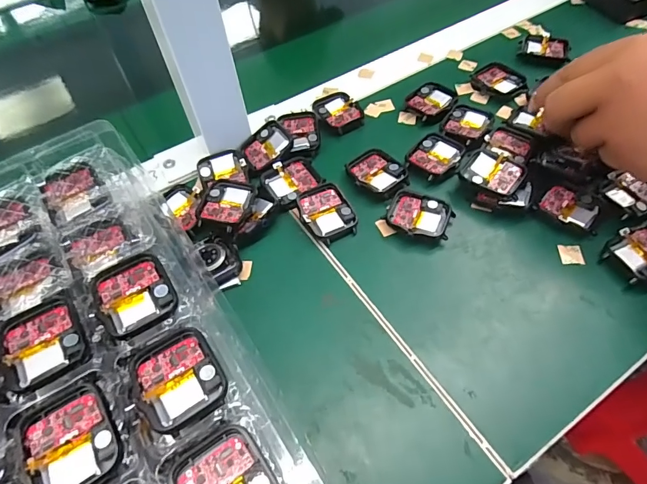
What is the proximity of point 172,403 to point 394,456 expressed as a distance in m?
0.121

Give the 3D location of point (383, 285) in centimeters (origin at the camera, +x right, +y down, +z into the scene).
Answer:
(4.1, 3.0, 28.6)

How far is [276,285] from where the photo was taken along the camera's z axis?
0.290 metres

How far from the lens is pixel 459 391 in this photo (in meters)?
0.244

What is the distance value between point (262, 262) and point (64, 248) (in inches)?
4.86

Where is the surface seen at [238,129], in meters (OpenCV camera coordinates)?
(-0.069, -0.092, 0.341)

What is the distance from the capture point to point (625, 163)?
268 mm

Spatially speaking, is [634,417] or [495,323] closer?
[495,323]

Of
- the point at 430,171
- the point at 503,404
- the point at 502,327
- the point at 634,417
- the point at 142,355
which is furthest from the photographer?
the point at 634,417

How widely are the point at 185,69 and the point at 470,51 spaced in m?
0.298

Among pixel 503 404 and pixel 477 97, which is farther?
pixel 477 97

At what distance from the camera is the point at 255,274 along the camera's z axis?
11.63 inches

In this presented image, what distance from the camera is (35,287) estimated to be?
23.7cm

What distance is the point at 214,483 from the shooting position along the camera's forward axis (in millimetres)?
173

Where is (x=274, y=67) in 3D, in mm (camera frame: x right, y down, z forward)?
(-140, -499, 1196)

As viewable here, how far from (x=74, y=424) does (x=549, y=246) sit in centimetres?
30.2

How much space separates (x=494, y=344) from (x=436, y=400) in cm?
5.2

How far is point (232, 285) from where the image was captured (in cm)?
28.6

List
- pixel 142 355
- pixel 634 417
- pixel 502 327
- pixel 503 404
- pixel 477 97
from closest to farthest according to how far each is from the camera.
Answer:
1. pixel 142 355
2. pixel 503 404
3. pixel 502 327
4. pixel 477 97
5. pixel 634 417

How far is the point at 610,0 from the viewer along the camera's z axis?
17.58 inches

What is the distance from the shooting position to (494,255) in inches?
11.66

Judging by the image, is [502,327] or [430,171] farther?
[430,171]

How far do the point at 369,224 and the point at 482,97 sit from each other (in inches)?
7.17
